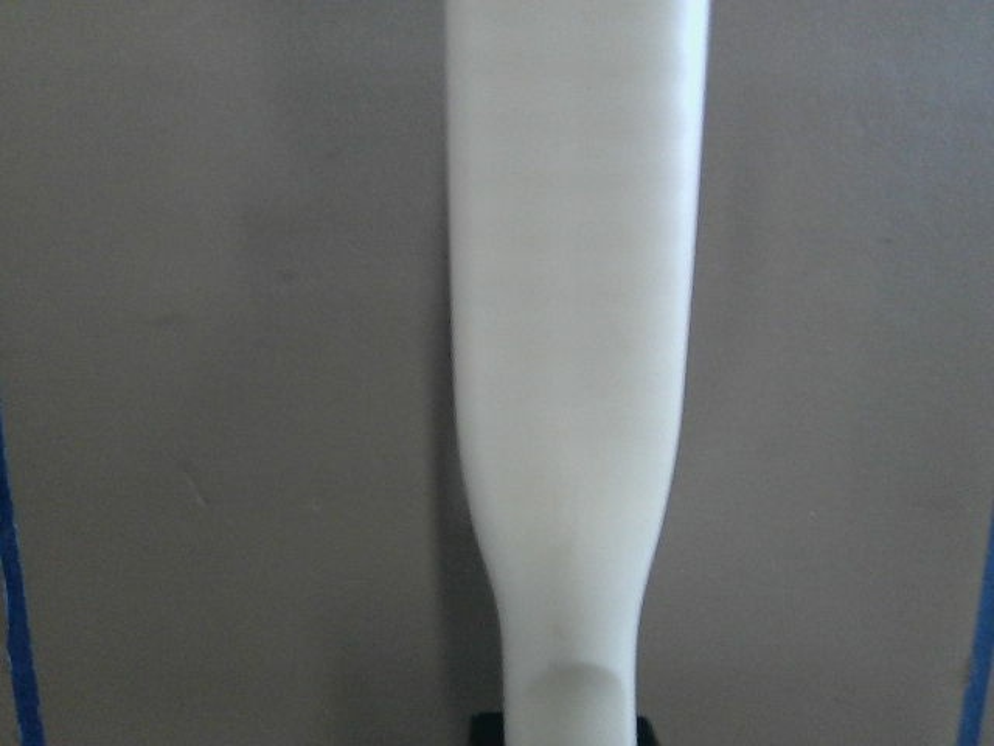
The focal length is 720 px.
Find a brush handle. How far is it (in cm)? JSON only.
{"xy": [578, 94], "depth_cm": 11.8}
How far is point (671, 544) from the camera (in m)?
0.30
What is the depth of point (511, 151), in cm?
12.1
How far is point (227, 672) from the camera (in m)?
0.30
